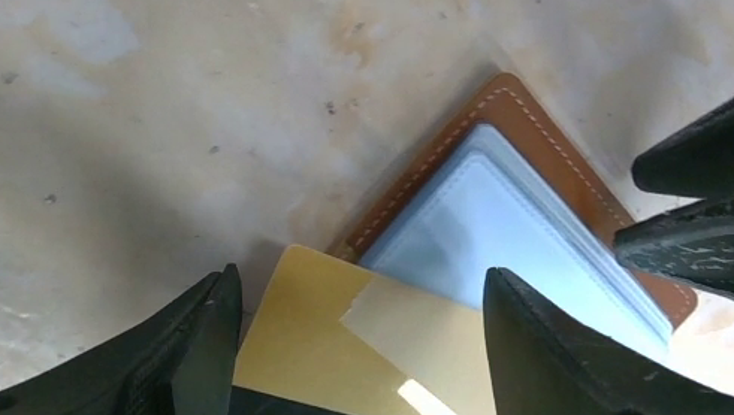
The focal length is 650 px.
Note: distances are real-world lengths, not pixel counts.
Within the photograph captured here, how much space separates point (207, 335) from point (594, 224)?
0.368 feet

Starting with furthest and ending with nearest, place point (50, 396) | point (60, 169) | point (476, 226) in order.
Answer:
1. point (476, 226)
2. point (60, 169)
3. point (50, 396)

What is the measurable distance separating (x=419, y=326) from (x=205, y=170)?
0.063 metres

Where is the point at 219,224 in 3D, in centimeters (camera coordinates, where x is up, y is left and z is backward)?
(-0.4, 3.4, -15.0)

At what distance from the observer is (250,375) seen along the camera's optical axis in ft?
0.475

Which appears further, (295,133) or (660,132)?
(660,132)

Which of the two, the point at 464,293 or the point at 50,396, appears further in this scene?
the point at 464,293

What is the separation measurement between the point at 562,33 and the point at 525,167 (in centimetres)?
3.8

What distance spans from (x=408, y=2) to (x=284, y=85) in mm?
36

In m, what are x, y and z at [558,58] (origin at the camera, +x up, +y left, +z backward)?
(0.039, -0.050, -0.169)

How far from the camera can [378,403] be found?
15.8 centimetres

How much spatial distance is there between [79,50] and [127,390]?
81 millimetres

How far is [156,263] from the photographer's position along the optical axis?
14.7cm

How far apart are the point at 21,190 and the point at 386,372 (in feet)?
0.301

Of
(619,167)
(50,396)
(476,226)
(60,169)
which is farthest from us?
(619,167)

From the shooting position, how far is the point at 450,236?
6.21 inches

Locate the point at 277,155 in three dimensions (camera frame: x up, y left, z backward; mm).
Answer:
(12, 21, -151)

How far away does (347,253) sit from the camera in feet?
0.524

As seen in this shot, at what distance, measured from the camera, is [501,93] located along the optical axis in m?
0.163

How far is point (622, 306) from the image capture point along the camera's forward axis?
17.9 centimetres

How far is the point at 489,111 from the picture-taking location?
0.530 ft

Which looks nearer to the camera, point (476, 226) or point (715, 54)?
point (476, 226)

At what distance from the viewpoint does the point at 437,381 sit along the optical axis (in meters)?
0.163
